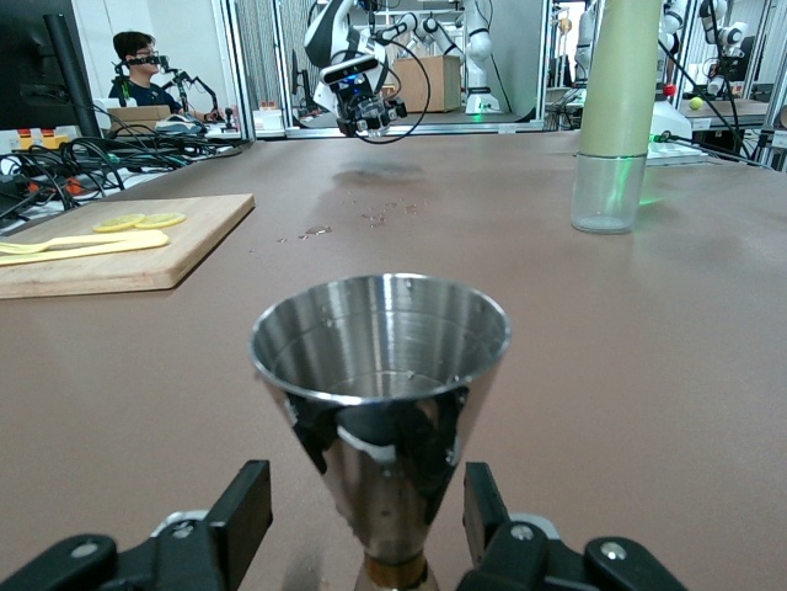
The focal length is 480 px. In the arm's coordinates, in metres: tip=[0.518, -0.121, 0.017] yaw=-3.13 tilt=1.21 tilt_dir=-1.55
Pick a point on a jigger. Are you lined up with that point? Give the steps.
Jigger: pixel (375, 363)
Where the gripper would land if it went straight down: (375, 544)
Error right in the picture ≈ 0.009 m
Error up in the picture ≈ -0.028 m, ignoring height (the point only appears above the landing spot because of the viewpoint)
Picture right, in the arm's axes = (cos(yaw), sin(yaw)) = (cos(-3.13), sin(-3.13)) = (-1.000, -0.012)
Picture up, in the arm's axes = (-sin(yaw), cos(yaw)) = (0.012, -1.000)
Move = error right × picture right + error up × picture up = 0.009 × (-1.000, -0.012) + (-0.028) × (0.012, -1.000) = (-0.009, 0.028) m
Goal = tip + move = (0.518, -0.121) + (-0.009, 0.028) = (0.509, -0.093) m
Length of the move = √((-0.009)² + 0.028²) = 0.029 m
Lined up (within 0.02 m)? 0.029 ≥ 0.02, so no
